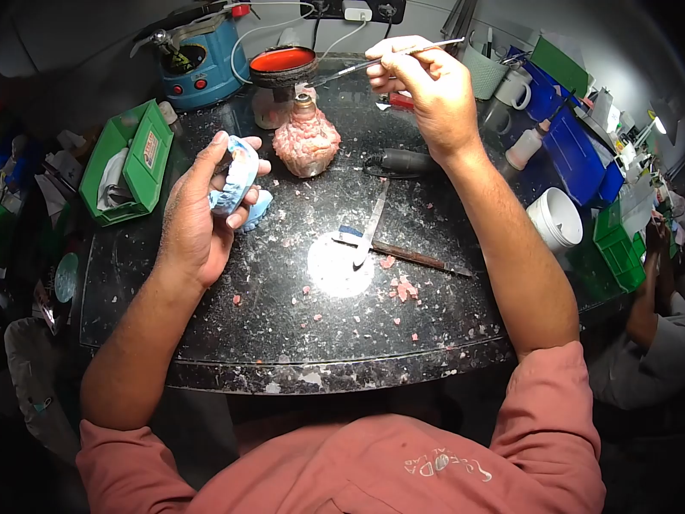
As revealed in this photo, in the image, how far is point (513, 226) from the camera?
20.1 centimetres

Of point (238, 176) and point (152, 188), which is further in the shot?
point (152, 188)

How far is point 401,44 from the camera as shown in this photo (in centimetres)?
16.8

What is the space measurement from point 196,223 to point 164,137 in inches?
10.35

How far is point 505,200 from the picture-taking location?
0.199 metres

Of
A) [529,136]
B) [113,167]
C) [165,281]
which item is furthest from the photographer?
[529,136]

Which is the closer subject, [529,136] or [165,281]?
[165,281]

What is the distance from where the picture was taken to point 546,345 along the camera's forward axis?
0.673ft

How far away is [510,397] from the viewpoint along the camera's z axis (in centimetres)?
21.5

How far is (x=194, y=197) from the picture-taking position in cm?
18.4

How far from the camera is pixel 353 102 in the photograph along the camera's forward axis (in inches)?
15.26

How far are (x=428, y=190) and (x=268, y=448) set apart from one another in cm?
40.1

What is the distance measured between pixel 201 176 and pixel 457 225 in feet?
0.992

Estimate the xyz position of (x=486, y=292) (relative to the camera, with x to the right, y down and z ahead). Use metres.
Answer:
(0.183, 0.044, 0.295)

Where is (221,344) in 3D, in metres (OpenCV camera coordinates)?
(-0.129, 0.094, 0.250)

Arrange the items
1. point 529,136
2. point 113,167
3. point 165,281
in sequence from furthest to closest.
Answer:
1. point 529,136
2. point 113,167
3. point 165,281

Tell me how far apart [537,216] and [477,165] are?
0.194 metres

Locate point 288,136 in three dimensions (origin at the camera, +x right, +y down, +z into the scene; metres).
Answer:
(-0.059, -0.136, 0.271)

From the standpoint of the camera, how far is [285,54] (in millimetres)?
238

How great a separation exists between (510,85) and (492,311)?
49.8 centimetres

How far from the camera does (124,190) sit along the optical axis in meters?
0.249

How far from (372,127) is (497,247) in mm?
260
